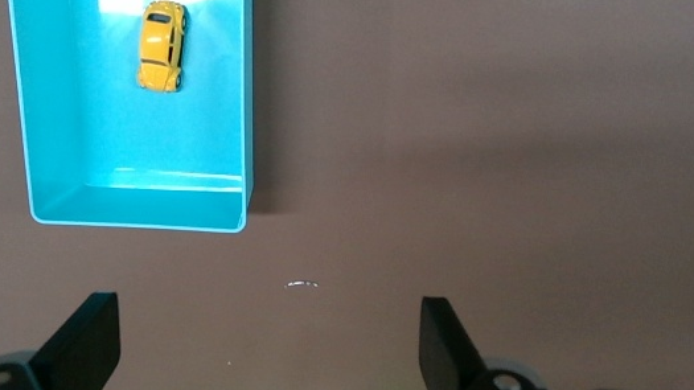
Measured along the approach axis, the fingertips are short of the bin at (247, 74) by 0.397 m.
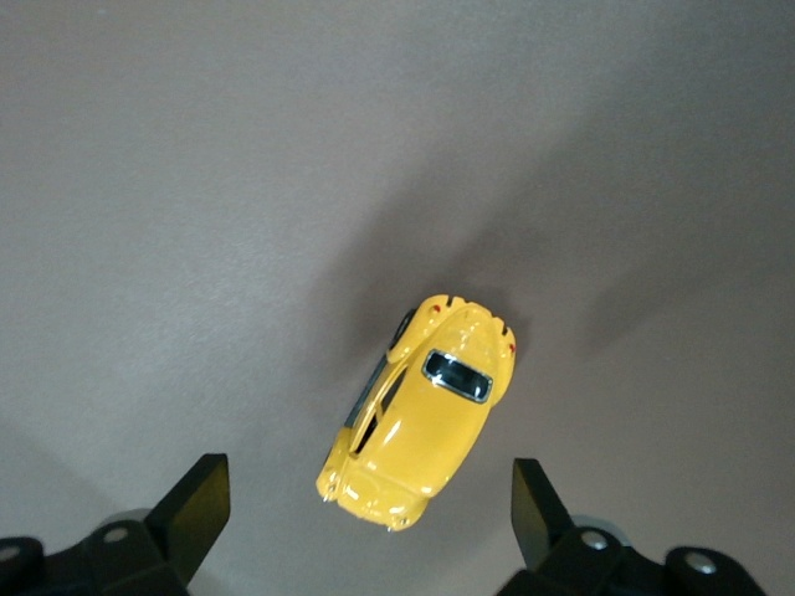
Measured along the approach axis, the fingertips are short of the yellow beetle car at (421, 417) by 0.013 m.
